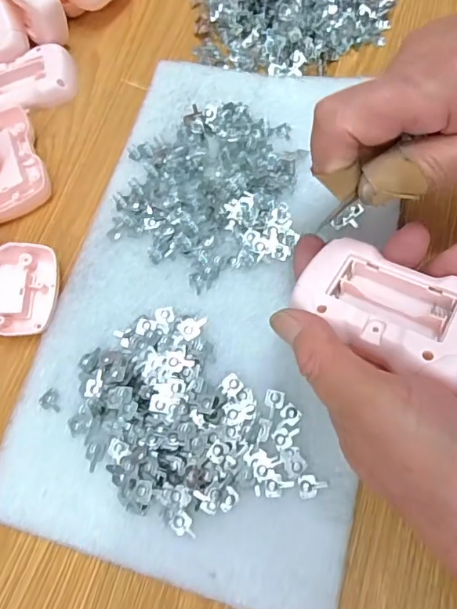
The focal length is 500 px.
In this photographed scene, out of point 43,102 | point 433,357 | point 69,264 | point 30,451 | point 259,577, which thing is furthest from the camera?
point 43,102

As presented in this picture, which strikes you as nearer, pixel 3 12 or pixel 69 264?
pixel 69 264

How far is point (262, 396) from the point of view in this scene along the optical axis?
0.261 meters

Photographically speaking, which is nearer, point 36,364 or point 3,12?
point 36,364

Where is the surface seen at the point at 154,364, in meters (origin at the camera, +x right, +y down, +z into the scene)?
(-0.038, 0.031, 0.275)

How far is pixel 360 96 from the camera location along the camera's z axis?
0.179 meters

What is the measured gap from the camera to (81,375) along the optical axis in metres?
0.288

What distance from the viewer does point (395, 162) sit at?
192mm

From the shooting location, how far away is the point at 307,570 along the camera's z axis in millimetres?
233

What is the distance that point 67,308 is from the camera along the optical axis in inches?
12.17

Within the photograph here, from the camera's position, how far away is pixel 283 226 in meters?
0.289

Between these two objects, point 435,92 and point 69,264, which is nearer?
point 435,92

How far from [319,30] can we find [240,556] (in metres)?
0.329

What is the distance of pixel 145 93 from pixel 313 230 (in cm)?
17.5

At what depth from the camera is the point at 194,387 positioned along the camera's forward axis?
0.270 m

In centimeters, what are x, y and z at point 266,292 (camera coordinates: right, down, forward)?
(2.2, -0.7, 28.1)

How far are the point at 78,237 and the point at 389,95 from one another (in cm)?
22.5

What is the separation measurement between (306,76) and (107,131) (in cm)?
14.8

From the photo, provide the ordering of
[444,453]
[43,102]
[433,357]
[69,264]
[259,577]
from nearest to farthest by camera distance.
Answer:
[444,453], [433,357], [259,577], [69,264], [43,102]

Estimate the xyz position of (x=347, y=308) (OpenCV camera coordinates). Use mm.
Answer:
(52, 1, 214)

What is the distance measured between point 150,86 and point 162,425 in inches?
9.46

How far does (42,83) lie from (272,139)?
0.184 metres

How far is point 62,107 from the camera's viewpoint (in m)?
0.379
